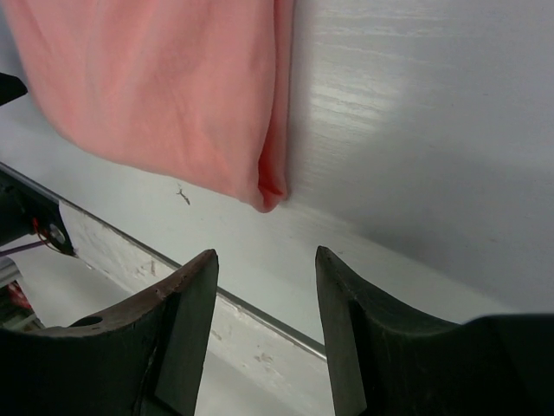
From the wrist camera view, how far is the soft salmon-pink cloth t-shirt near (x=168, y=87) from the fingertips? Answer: 9.5 cm.
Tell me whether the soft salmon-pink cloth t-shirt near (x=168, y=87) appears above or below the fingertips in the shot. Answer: Above.
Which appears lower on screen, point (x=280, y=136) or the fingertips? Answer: The fingertips.
